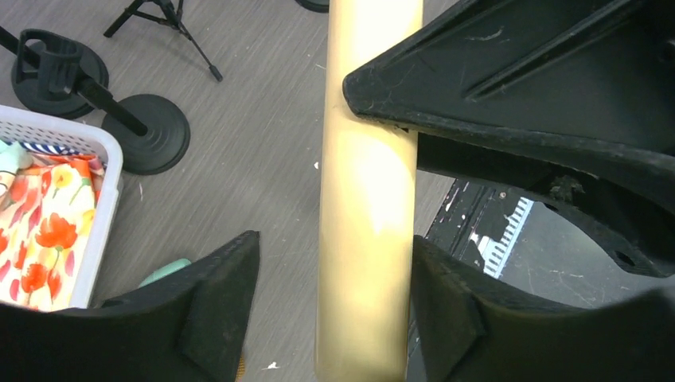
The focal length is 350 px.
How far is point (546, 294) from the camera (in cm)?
52.1
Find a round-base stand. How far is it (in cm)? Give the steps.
Pixel: (153, 151)
Endpoints: (130, 97), (168, 169)
Apparent size = sqrt((168 - 130)^2 + (169 - 97)^2) = 81 px
True size ≈ 11.0 cm
Depth = focal length * true size / apparent size = 350 * 11.0 / 81 = 47.5 cm
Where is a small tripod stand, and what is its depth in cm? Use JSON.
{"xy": [172, 21], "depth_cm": 46.6}
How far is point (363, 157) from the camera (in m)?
0.11
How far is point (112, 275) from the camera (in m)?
0.44
